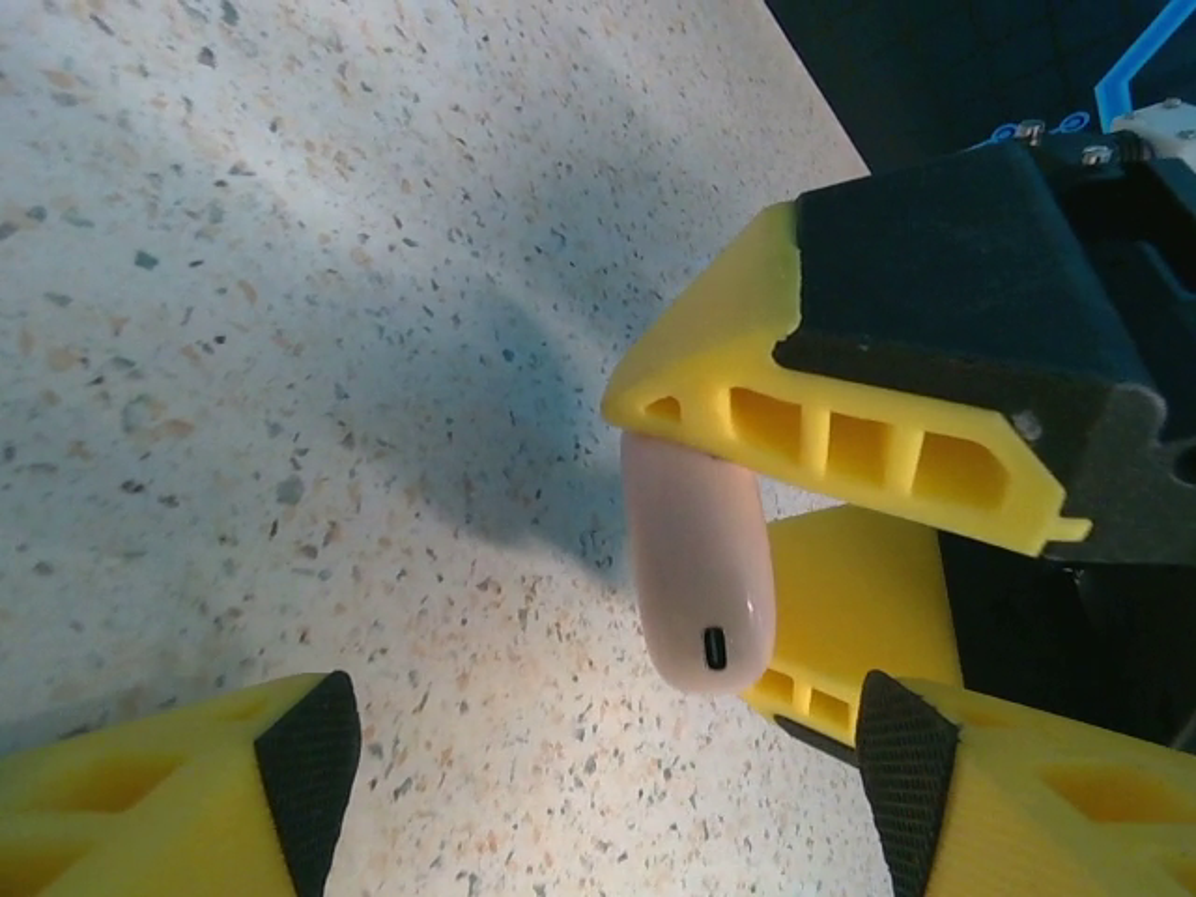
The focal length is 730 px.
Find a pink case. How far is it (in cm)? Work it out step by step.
Pixel: (696, 559)
Opposite edges: (688, 449), (717, 692)
Span in pixels = sqrt((717 - 688)^2 + (692 - 449)^2) = 245 px
True span ≈ 3.6 cm
Depth = focal length * true span / span in pixels = 730 * 3.6 / 245 = 10.7 cm
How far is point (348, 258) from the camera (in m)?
0.134
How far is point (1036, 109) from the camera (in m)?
0.478
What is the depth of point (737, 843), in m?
0.190
